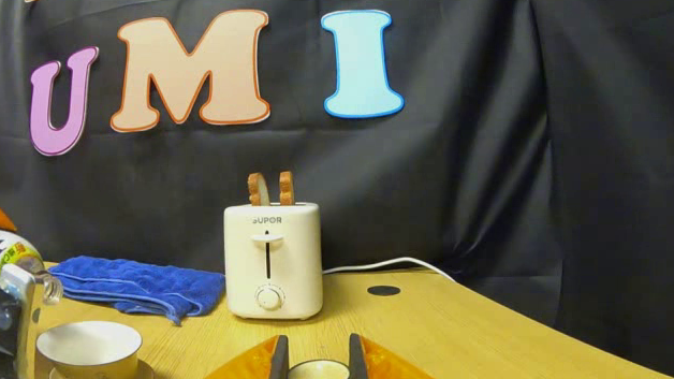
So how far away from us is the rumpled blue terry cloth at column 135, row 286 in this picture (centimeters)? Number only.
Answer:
45.2
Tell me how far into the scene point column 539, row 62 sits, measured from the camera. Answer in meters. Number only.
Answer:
0.669
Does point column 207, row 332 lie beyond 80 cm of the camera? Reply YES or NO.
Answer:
NO.
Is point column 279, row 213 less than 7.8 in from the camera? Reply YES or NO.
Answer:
NO.
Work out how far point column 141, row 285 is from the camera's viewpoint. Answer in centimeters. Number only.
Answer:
46.3
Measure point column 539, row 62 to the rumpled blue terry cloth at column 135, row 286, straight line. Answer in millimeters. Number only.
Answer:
970
